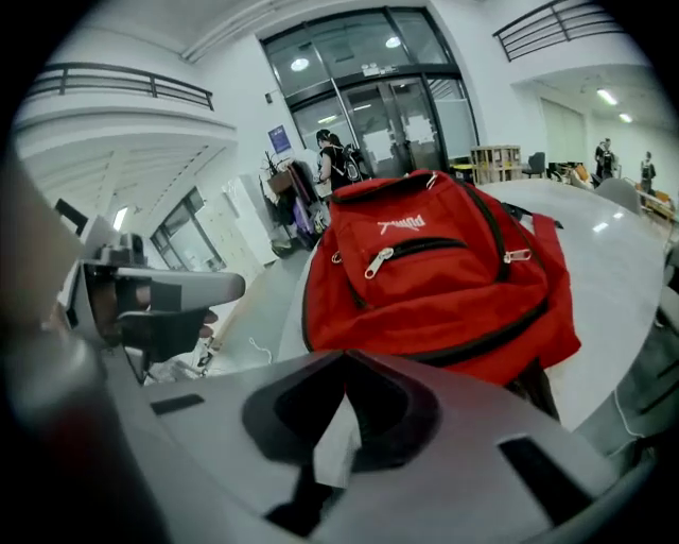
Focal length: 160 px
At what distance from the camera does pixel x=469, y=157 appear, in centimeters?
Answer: 236.6 centimeters
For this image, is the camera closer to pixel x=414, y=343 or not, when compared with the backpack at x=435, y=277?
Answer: yes
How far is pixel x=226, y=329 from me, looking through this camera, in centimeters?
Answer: 183.3 centimeters
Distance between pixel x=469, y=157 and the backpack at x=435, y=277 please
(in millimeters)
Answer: 4018 millimeters
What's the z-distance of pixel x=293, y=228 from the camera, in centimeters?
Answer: 252.9 centimeters
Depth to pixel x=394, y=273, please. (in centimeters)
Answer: 17.9 centimeters
